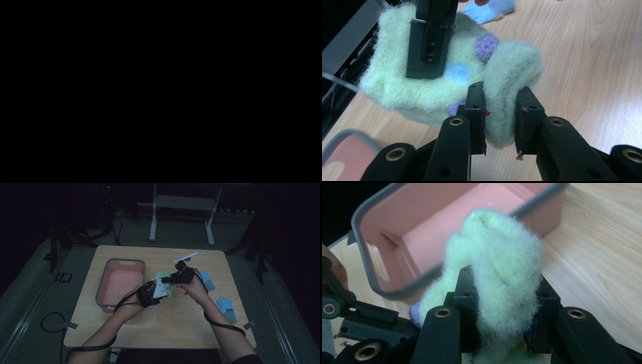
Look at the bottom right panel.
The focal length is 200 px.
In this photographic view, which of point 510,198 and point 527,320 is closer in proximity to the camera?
point 527,320

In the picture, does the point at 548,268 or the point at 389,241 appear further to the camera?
the point at 389,241

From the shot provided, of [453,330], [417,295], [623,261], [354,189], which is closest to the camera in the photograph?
[453,330]

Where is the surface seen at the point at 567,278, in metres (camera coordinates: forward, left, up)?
(0.253, -0.107, -0.006)

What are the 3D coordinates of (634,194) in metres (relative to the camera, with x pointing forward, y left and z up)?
(0.283, -0.213, 0.110)

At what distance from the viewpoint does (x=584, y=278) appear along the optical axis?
24.7 centimetres

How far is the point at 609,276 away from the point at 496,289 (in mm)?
222

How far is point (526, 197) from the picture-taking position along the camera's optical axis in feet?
1.085

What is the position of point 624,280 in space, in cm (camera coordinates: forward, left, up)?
(23.3, -16.3, -0.8)

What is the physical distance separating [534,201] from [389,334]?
0.613 feet

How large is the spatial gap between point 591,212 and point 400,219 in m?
0.300

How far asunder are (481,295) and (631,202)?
0.308 m

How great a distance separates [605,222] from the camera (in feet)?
0.902

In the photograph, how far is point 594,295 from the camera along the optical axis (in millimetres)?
235

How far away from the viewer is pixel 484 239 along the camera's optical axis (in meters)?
0.081

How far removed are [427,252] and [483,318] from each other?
0.280 m

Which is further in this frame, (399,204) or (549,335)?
(399,204)

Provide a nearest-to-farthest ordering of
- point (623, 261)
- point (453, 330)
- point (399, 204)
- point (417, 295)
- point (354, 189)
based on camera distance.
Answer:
point (453, 330) → point (417, 295) → point (623, 261) → point (399, 204) → point (354, 189)

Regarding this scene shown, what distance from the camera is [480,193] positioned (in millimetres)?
368

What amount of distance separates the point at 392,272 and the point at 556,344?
0.876 feet

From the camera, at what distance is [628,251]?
0.813 feet

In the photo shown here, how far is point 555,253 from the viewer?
27.3 cm

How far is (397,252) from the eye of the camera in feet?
1.141
